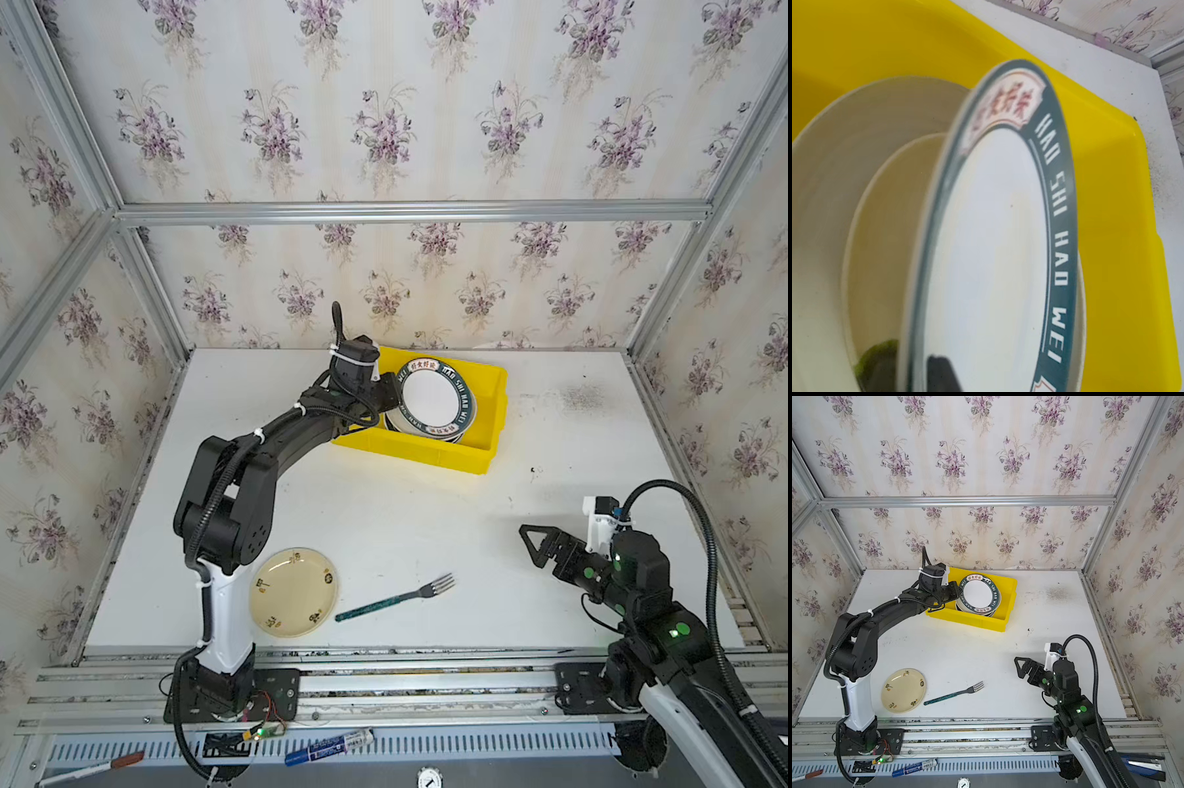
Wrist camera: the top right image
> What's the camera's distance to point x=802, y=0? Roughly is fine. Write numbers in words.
One hundred sixty-five millimetres.
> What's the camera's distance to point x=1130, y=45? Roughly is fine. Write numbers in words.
Six hundred twenty-eight millimetres.
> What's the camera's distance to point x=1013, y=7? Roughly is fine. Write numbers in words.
Four hundred twenty-one millimetres.
